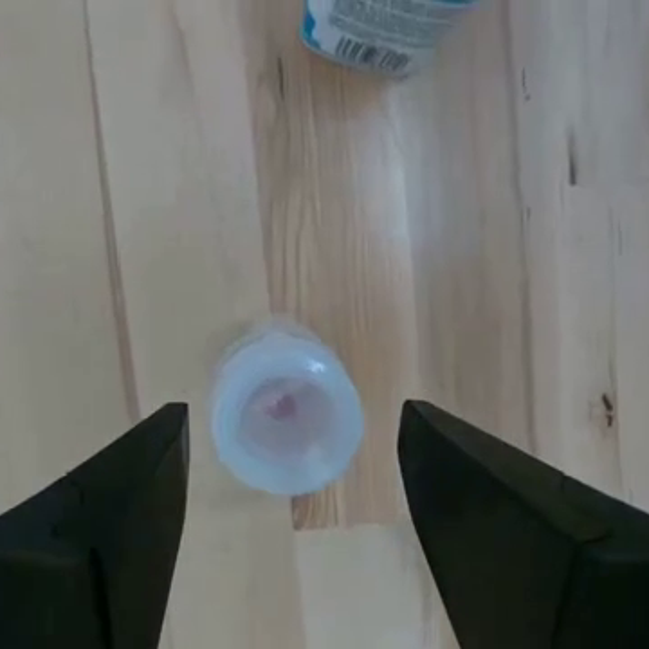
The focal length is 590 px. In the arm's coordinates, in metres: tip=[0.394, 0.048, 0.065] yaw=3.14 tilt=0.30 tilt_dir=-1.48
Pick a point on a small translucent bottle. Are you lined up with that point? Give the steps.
Small translucent bottle: pixel (283, 406)
Going straight down, the gripper lands at: (291, 413)
Error right in the picture: about -0.002 m
Error up in the picture: about 0.001 m
Picture right, in the arm's axes = (cos(yaw), sin(yaw)) = (cos(3.14), sin(3.14)) = (-1.000, 0.002)
Picture up, in the arm's axes = (-sin(yaw), cos(yaw)) = (-0.002, -1.000)
Move = error right * picture right + error up * picture up = -0.002 * (-1.000, 0.002) + 0.001 * (-0.002, -1.000) = (0.002, -0.001) m
New position = tip + move = (0.394, 0.048) + (0.002, -0.001) = (0.396, 0.047) m
Distance to move = sqrt(0.002^2 + (-0.001)^2) = 0.002 m
Lined up (within 0.02 m)? 0.002 < 0.02, so yes
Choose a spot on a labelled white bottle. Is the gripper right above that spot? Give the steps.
Labelled white bottle: pixel (388, 27)
Going straight down, the gripper lands at: (291, 413)
Error right in the picture: about 0.023 m
Error up in the picture: about 0.086 m
Picture right, in the arm's axes = (cos(yaw), sin(yaw)) = (cos(3.14), sin(3.14)) = (-1.000, 0.002)
Picture up, in the arm's axes = (-sin(yaw), cos(yaw)) = (-0.002, -1.000)
Move = error right * picture right + error up * picture up = 0.023 * (-1.000, 0.002) + 0.086 * (-0.002, -1.000) = (-0.023, -0.086) m
New position = tip + move = (0.394, 0.048) + (-0.023, -0.086) = (0.371, -0.038) m
Distance to move = sqrt((-0.023)^2 + (-0.086)^2) = 0.089 m
Lined up (within 0.02 m)? 0.089 >= 0.02, so no
